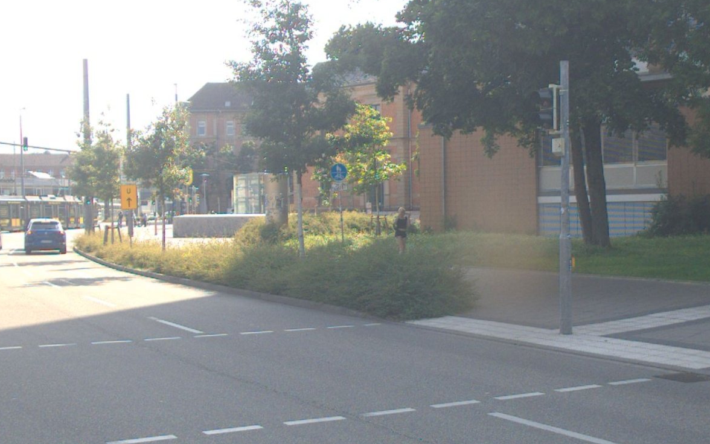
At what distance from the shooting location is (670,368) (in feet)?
33.8

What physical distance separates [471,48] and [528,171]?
2068 cm

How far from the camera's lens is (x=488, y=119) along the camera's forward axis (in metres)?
25.8

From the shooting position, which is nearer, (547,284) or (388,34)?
(547,284)

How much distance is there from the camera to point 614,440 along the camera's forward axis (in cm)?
690

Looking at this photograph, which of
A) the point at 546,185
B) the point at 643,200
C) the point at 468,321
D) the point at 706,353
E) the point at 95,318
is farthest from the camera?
the point at 546,185

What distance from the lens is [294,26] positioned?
20.3 meters

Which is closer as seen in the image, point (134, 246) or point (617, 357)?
point (617, 357)

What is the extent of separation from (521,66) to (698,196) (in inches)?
569

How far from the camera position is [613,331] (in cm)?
1292

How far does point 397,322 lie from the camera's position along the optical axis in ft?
49.7

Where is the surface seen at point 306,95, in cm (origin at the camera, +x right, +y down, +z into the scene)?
(-101, -250, 2019)

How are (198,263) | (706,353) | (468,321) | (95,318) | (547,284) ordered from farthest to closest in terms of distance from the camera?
(198,263), (547,284), (95,318), (468,321), (706,353)

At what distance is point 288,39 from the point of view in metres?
20.7

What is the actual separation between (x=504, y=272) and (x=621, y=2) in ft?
22.3

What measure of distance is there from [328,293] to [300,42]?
5261mm

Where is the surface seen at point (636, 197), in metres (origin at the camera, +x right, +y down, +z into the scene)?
(10.55, -0.89, 36.14)

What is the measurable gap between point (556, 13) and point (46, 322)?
1065 centimetres

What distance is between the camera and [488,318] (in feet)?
49.0

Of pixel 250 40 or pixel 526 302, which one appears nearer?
pixel 526 302

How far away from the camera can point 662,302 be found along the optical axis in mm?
15579

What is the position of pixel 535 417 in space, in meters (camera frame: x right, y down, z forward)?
(1.46, 1.51, 7.81)

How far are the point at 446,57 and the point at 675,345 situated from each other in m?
13.1
